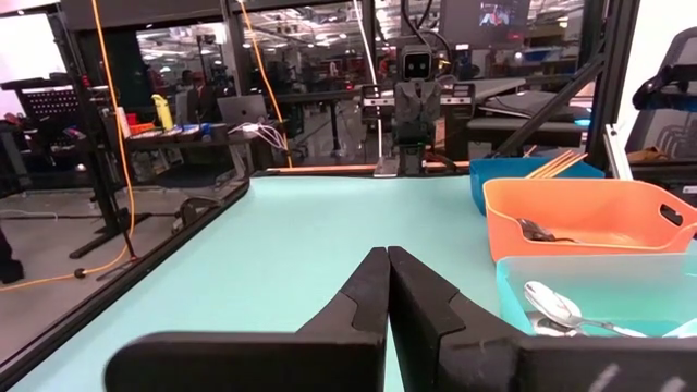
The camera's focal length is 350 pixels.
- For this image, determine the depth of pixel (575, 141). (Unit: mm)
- 922 millimeters
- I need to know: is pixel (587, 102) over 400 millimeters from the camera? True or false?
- True
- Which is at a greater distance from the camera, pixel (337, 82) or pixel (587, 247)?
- Pixel (337, 82)
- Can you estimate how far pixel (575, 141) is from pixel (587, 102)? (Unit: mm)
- 99 millimeters
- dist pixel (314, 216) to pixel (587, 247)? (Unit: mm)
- 414 millimeters
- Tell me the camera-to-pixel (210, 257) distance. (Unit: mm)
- 529 millimeters
